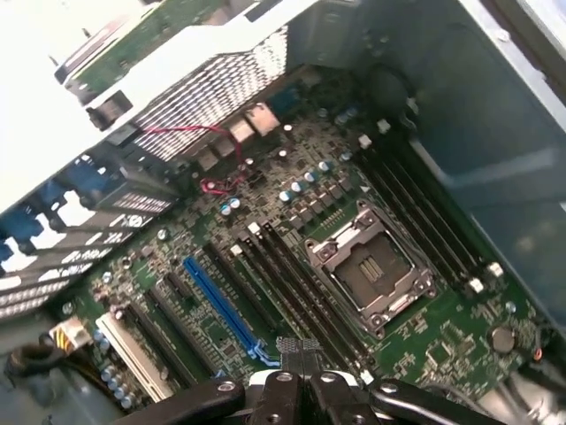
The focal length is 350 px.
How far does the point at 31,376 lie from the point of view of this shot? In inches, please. The camera is 9.1 in from the point at 31,376.
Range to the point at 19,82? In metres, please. The point at 19,82 sits about 0.314 m away.
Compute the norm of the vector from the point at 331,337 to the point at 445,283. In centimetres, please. The distance is about 10.7 cm.
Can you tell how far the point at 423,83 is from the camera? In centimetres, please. I'd say 23.3 cm.
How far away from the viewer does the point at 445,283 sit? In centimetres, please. Close to 29.4 cm.
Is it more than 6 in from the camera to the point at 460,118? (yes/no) yes
